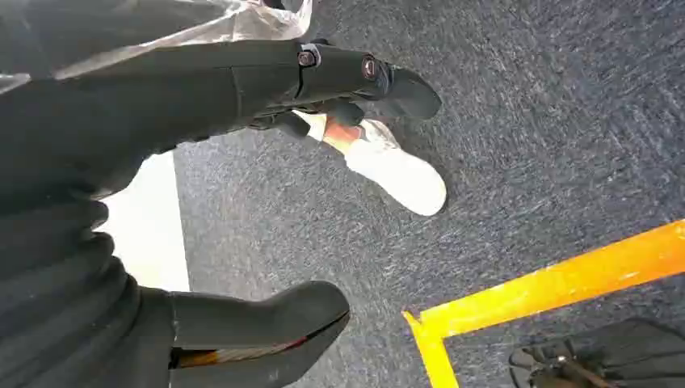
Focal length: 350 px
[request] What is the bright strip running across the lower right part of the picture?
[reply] It is a strip of orange-yellow tape or a painted line on the floor.
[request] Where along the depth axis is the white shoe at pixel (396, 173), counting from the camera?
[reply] about 68.1cm
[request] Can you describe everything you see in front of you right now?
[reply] I see my dark robotic hand reaching in from the left, with clear plastic near the top, above a dark grey textured floor. Beyond my fingers is a white shoe with a bit of bare ankle, and a bright white surface shows at the left. An orange-yellow marking crosses the lower right, with a dark object in the bottom corner.
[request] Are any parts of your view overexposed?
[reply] Yes, the brightest white areas are washed out and have lost their detail.
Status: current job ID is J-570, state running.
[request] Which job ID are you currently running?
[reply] J-570
